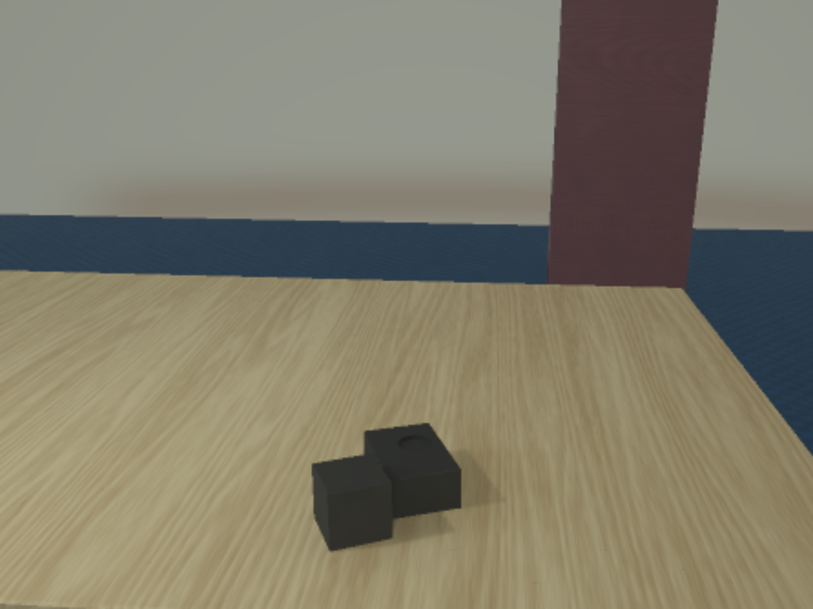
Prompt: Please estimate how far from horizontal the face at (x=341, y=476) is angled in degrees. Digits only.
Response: 0

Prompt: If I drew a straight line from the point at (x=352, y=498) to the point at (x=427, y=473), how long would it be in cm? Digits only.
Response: 7

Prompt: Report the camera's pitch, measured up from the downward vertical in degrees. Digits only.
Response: 73

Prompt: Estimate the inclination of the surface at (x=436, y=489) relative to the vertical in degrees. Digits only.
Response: 0

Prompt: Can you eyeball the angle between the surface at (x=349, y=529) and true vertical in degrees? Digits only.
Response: 0

